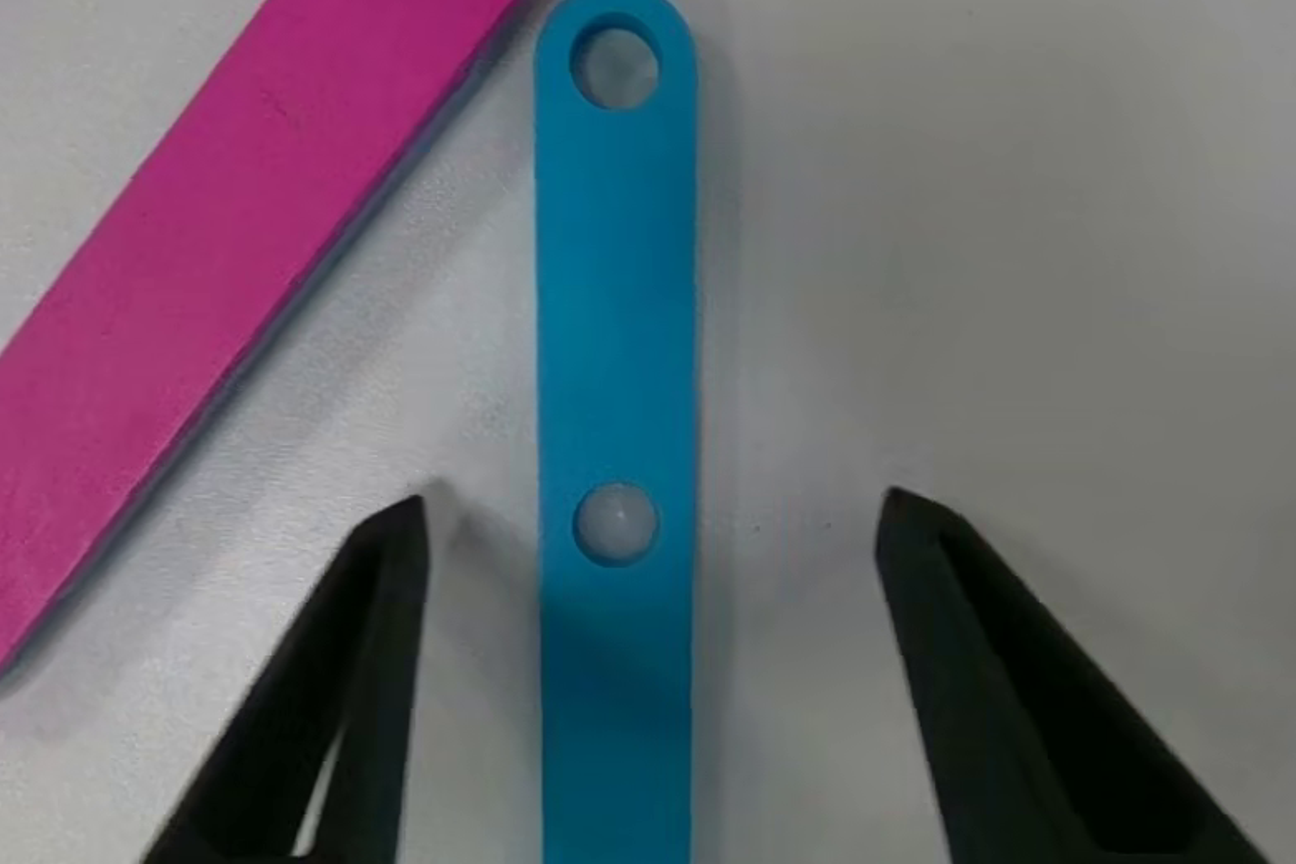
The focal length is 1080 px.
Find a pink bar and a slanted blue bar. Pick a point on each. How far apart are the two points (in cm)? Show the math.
Pink bar: at (164, 348), depth: about 11.6 cm
Slanted blue bar: at (614, 464), depth: about 12.4 cm
Gap in the image plane: about 5.0 cm
Depth gap = 12.4 - 11.6 = 0.8 cm
Distance = sqrt(gap in the image plane^2 + depth gap^2) = sqrt(5.0^2 + 0.8^2) = 5.1 cm
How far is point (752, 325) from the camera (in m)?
0.130
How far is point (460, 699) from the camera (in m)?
0.135
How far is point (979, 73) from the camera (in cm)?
12.7
